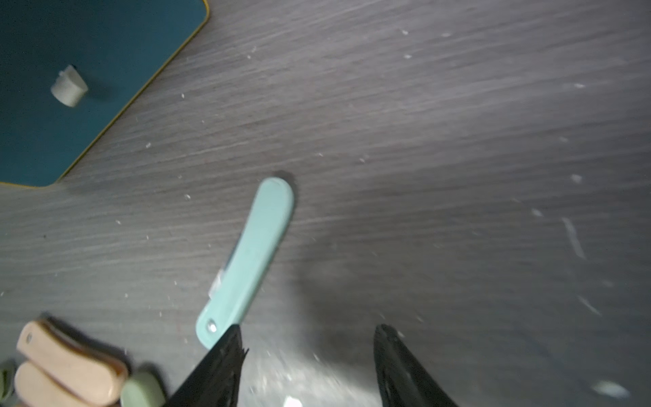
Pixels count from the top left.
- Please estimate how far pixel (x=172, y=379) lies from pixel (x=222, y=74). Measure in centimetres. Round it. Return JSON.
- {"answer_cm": 19}
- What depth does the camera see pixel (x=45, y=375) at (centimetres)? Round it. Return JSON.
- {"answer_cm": 15}
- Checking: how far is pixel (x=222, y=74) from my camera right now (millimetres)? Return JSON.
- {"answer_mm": 157}
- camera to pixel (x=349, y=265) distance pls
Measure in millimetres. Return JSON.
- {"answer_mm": 120}
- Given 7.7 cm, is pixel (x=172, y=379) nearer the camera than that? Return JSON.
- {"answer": false}
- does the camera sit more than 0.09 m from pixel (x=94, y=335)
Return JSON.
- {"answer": true}
